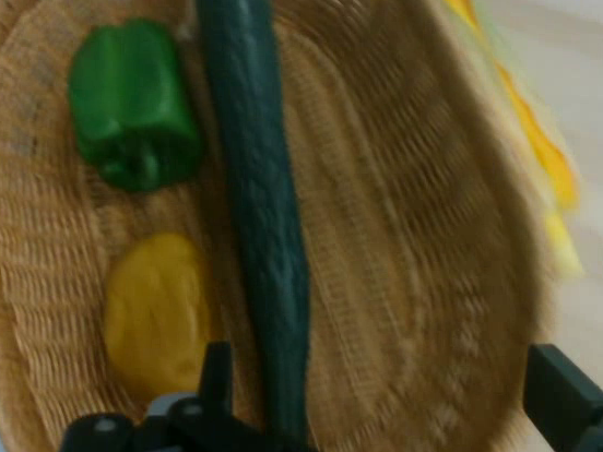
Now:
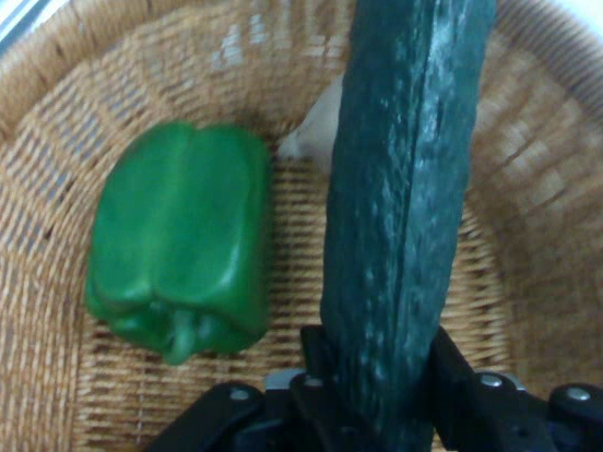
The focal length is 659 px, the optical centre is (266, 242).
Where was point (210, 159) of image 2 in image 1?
[132, 40]
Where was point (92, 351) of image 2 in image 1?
[92, 208]
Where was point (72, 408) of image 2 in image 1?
[91, 247]
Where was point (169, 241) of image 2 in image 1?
[122, 94]
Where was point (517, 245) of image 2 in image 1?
[349, 51]
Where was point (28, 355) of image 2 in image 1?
[50, 221]
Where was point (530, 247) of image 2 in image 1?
[356, 49]
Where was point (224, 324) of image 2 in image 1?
[174, 142]
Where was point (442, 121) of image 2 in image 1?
out of view
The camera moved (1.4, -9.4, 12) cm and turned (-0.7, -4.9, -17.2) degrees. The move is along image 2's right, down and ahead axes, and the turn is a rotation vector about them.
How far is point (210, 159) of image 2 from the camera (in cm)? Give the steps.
Same point in image 1: (132, 40)
Lens distortion: small
With the camera's turn undone = (132, 40) rotated by (0.7, 4.9, 17.2) degrees = (255, 11)
Shift in y = 11 - 159 = -148 px
Pixels from centre = 11 - 242 = -231 px
Depth = (focal length * move down - pixels from centre * move ahead) / shift = (659 * (-9.4) - (-231) * 12) / (-148) = (-6194.6 - (-2772)) / (-148) = -3422.6 / (-148) = 23.1 cm
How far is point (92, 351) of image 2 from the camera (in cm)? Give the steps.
Same point in image 1: (92, 208)
Lens distortion: small
With the camera's turn undone = (92, 208) rotated by (0.7, 4.9, 17.2) degrees = (169, 160)
Shift in y = 160 - 351 = -191 px
Pixels from centre = 160 - 242 = -82 px
Depth = (focal length * move down - pixels from centre * move ahead) / shift = (659 * (-9.4) - (-82) * 12) / (-191) = (-6194.6 - (-984)) / (-191) = -5210.6 / (-191) = 27.3 cm
